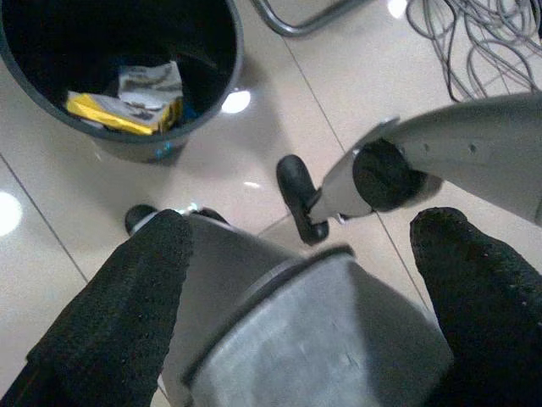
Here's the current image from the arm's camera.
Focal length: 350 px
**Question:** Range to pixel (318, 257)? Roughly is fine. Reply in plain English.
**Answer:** In this image, the depth of pixel (318, 257) is roughly 12 cm.

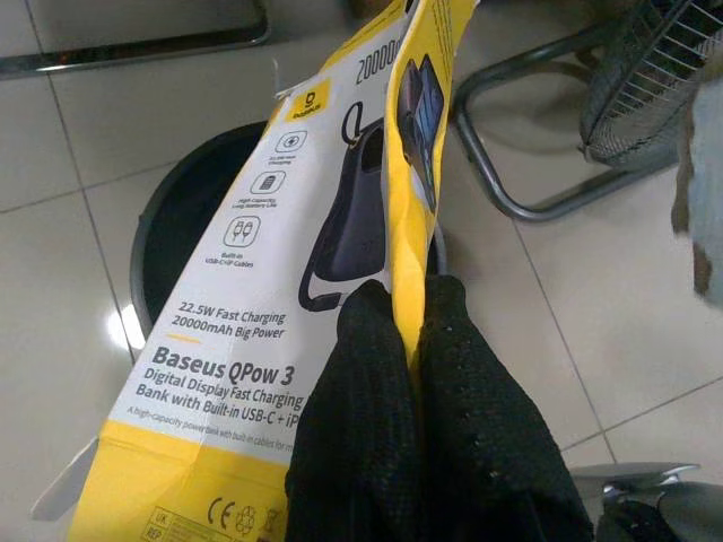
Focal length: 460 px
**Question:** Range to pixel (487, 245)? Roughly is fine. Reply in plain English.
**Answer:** In this image, the depth of pixel (487, 245) is roughly 66 cm.

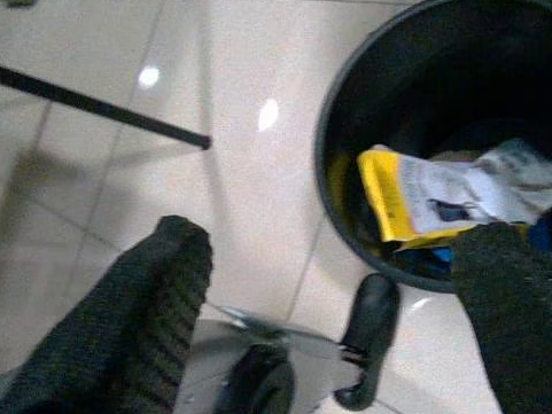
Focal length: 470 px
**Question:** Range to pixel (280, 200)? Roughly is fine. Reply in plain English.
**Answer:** In this image, the depth of pixel (280, 200) is roughly 73 cm.

